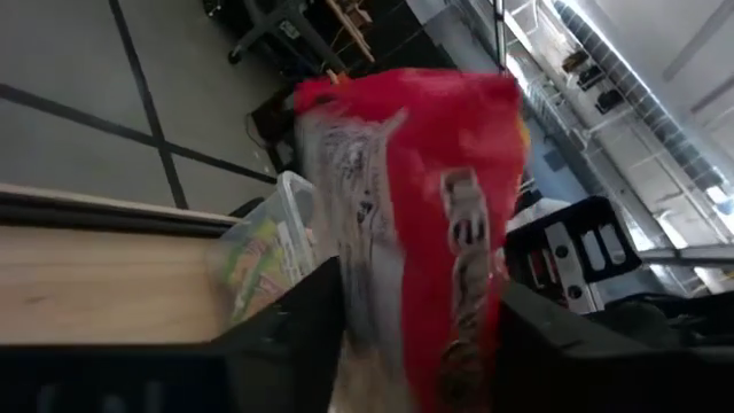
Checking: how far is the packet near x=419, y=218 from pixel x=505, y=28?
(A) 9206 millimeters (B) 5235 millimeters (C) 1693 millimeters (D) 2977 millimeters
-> (B)
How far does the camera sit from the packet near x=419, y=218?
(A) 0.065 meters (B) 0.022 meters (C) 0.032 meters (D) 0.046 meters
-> (A)
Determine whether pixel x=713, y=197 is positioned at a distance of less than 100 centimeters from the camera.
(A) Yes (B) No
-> (B)
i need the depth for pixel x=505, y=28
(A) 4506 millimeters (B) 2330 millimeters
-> (A)
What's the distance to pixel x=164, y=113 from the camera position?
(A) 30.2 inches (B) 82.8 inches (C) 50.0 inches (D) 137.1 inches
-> (B)
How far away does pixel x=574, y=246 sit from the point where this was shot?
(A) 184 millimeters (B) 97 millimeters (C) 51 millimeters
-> (A)
